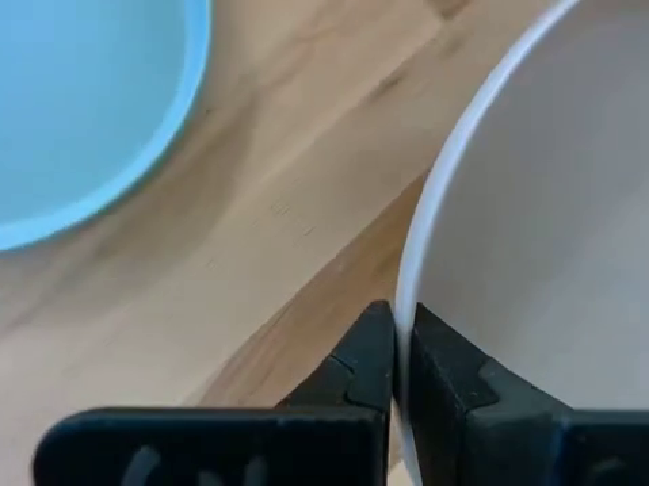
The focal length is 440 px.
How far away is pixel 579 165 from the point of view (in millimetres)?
114

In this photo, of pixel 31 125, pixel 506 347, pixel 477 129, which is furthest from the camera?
pixel 31 125

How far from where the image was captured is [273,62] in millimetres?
198

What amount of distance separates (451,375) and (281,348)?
0.135 m

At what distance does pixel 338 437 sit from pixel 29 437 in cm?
19.7

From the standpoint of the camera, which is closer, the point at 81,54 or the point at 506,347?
the point at 506,347

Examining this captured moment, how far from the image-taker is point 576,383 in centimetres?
12.8

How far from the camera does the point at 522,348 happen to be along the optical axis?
121 millimetres

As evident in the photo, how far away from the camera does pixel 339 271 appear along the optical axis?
198 mm

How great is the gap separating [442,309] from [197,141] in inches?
5.25

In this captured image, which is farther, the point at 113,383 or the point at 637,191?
the point at 113,383

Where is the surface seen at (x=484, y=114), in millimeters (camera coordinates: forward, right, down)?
(91, 34, -27)

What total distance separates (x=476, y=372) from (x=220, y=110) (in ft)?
0.539

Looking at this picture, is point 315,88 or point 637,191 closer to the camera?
point 637,191

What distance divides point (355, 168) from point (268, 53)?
6.4cm

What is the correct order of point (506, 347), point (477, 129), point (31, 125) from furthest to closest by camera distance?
point (31, 125), point (506, 347), point (477, 129)

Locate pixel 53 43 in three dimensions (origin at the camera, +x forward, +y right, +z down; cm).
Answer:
(18.5, -10.9, -8.0)

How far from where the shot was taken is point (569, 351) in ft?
0.416

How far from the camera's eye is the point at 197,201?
0.192 metres

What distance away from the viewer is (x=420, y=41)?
0.207 metres

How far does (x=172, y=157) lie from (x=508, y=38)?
0.171 m

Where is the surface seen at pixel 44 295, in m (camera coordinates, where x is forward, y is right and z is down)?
(0.183, -0.111, 0.021)

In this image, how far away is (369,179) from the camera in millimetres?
201
